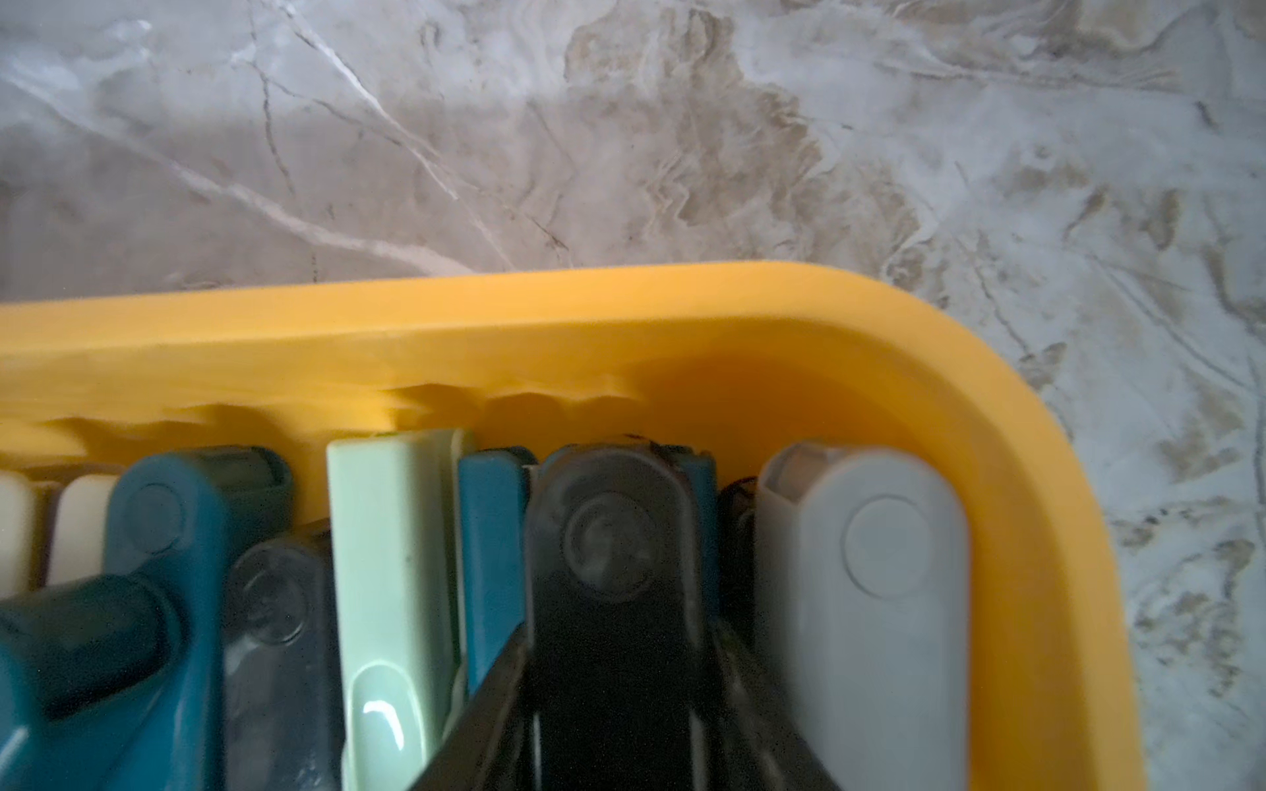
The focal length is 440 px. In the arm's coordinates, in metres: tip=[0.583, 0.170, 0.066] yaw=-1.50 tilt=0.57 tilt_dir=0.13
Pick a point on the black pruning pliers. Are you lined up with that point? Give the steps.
Black pruning pliers: pixel (609, 548)
Spot straight below the gripper: (626, 645)
Gap right in the image ≈ -0.001 m
Gap up in the image ≈ 0.024 m
Image right, in the arm's axes = (cos(yaw), sin(yaw)) = (cos(-1.50), sin(-1.50)) = (0.071, -0.997)
Image up, in the arm's axes = (-sin(yaw), cos(yaw)) = (0.997, 0.071)
Move = gap right × image right + gap up × image up = -0.001 × (0.071, -0.997) + 0.024 × (0.997, 0.071) = (0.024, 0.003) m
Target = tip + move = (0.583, 0.170) + (0.024, 0.003) = (0.607, 0.173) m
Distance to move = √(0.024² + 0.003²) = 0.024 m
Lined up (within 0.02 m)? 0.024 ≥ 0.02, so no
